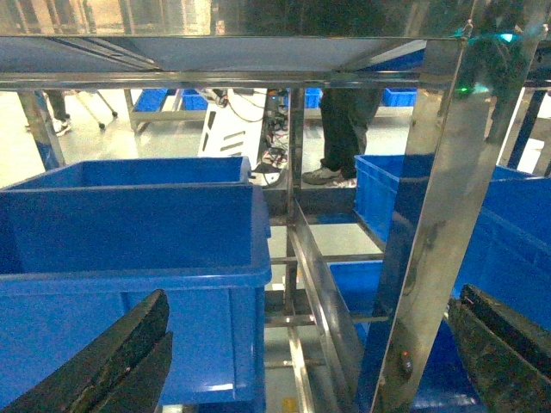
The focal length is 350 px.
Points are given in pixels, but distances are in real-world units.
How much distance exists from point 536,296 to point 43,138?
3.590 feet

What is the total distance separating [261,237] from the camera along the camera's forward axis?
1.343ft

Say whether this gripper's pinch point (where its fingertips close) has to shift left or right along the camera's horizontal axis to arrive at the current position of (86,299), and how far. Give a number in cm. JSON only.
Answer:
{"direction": "left", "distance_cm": 19.2}

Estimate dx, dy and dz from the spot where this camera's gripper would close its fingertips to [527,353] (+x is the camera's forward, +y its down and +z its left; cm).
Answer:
(-2.6, 0.7, -4.3)

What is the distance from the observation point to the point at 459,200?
20.1 centimetres

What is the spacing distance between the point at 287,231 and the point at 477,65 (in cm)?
85.2

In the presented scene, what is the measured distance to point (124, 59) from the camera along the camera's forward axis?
0.326 meters

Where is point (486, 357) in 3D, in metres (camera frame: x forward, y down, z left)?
(0.087, 0.036, -0.051)

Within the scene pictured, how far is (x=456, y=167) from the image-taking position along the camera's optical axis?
0.191 m

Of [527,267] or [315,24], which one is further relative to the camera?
[527,267]

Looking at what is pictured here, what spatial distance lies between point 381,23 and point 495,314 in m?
0.125

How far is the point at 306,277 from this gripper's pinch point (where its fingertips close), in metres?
0.648

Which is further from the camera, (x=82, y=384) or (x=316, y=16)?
(x=316, y=16)

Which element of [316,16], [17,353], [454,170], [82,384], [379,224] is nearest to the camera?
[82,384]

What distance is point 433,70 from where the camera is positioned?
0.182 m

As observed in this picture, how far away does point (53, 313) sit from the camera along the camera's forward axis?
1.081ft

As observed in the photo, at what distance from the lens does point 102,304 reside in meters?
0.325

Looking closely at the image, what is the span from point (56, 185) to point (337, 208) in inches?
28.89

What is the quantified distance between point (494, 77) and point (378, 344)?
21.7 centimetres

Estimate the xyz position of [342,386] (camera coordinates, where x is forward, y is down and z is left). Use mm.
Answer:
(517, 254, -86)

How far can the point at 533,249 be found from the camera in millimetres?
400

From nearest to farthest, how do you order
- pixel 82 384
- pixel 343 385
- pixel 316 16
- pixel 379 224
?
pixel 82 384, pixel 316 16, pixel 343 385, pixel 379 224

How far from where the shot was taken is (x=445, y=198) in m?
0.201

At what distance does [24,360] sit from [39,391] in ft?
1.277

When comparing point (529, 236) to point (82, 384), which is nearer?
point (82, 384)

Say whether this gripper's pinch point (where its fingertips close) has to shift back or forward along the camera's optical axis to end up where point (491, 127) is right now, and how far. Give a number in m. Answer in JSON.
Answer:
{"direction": "forward", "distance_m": 0.078}

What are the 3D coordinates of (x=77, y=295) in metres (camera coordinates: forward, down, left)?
(0.318, 0.073, 0.190)
